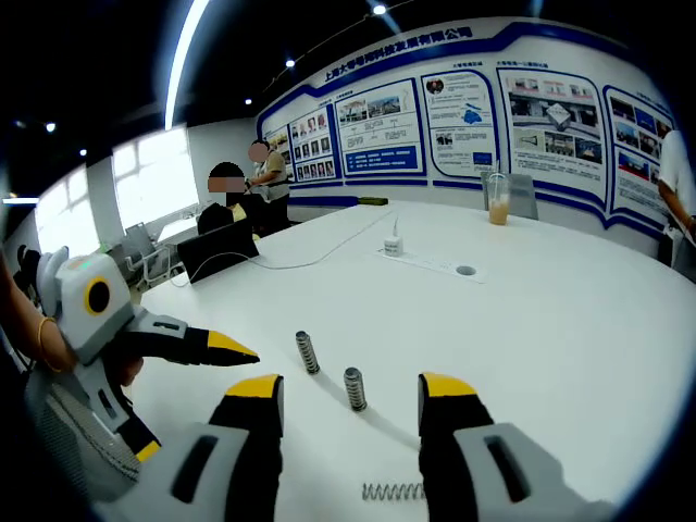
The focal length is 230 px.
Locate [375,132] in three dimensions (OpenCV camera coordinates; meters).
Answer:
(0.269, -1.545, 2.241)

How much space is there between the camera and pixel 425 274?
16.60 inches

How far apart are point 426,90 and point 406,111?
330 millimetres

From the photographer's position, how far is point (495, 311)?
0.291 metres

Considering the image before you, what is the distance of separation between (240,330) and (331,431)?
0.228 metres

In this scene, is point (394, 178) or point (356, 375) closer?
point (356, 375)

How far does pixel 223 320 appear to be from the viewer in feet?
1.172

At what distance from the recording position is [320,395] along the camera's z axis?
21.5 cm

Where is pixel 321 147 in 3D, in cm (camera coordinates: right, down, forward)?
(-43.7, -174.5, 293.0)

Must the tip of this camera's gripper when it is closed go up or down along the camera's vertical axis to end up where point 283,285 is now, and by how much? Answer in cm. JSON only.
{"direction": "up", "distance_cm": 2.8}

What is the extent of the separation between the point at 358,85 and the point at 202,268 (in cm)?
268.6

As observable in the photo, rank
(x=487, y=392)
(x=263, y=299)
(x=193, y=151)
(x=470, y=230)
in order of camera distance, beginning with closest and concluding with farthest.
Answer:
(x=487, y=392), (x=263, y=299), (x=470, y=230), (x=193, y=151)

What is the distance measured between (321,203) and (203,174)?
258.7 cm

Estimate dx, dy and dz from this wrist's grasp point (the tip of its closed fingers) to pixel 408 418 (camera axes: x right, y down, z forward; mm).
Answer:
(49, 79, 52)

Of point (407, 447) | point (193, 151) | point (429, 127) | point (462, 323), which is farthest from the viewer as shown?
point (193, 151)

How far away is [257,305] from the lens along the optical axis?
395 mm

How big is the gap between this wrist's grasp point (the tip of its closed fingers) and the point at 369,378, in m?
0.119

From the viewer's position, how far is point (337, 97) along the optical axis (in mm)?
2328

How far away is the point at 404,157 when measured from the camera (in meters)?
2.165

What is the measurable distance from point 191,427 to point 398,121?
257.0cm

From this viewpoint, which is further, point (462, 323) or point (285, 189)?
point (285, 189)

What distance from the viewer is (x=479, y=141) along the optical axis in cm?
154.9

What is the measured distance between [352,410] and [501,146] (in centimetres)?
211.8

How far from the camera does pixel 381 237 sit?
25.08 inches

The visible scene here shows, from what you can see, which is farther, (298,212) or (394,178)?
(298,212)

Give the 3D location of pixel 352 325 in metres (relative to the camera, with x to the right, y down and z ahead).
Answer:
(0.001, 0.080, 0.316)

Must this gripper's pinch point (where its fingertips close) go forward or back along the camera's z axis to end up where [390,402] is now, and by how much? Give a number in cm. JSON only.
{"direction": "forward", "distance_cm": 7.1}
